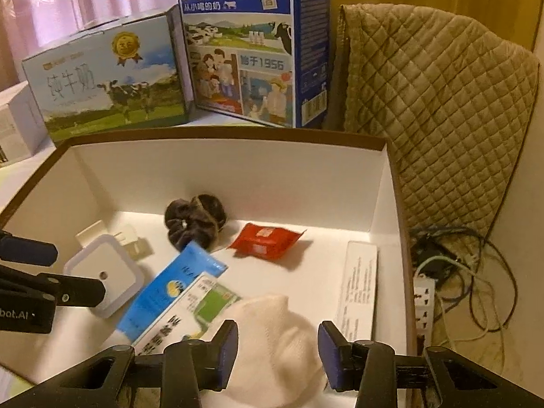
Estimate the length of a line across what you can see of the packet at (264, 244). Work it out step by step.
Actual size ≈ 3.2 cm
Opposite edges: (261, 257), (269, 226)
Size in the image = √((269 - 261)² + (257 - 226)²) = 32 px
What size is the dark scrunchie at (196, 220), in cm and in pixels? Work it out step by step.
Actual size ≈ 6.2 cm
Opposite edges: (168, 229), (226, 216)
Size in the image = √((226 - 168)² + (229 - 216)²) = 59 px
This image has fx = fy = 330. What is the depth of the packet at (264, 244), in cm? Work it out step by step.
Distance = focal length × actual size / size in the image = 330 × 3.2 / 32 = 33.0 cm
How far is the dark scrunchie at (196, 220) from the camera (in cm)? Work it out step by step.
Distance = focal length × actual size / size in the image = 330 × 6.2 / 59 = 34.7 cm
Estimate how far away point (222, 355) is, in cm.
10.2
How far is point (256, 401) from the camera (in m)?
0.214
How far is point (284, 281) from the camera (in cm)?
31.3
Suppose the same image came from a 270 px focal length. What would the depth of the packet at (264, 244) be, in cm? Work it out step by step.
Distance = focal length × actual size / size in the image = 270 × 3.2 / 32 = 27.0 cm
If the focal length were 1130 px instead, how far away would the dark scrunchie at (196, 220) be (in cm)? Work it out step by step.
Distance = focal length × actual size / size in the image = 1130 × 6.2 / 59 = 118.7 cm
